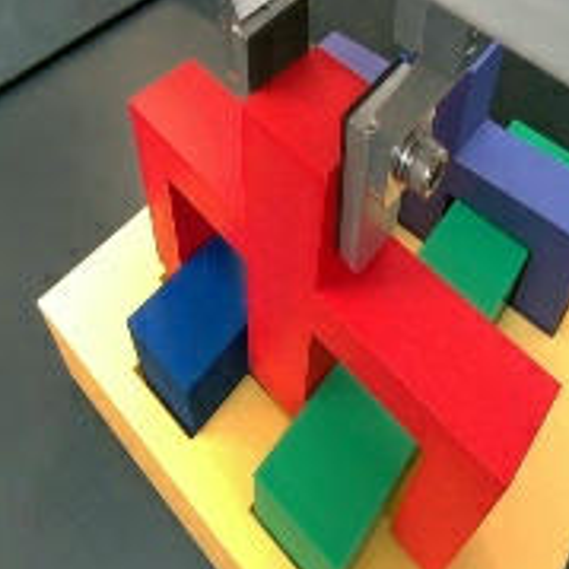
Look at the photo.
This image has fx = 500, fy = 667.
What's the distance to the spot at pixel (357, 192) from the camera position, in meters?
about 0.120 m

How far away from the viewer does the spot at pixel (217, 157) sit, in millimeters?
about 171 mm

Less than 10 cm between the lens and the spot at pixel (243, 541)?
no

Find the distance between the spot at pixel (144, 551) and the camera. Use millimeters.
about 234 mm

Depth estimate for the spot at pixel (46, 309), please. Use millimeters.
about 237 mm

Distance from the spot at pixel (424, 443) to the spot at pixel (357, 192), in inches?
about 2.3 in

